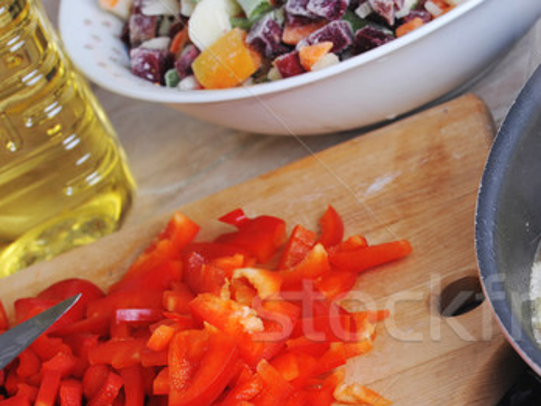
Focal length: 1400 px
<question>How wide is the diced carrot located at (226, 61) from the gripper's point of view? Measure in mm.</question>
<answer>Roughly 21 mm.</answer>
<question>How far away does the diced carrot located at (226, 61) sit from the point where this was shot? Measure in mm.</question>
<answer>Roughly 614 mm.</answer>
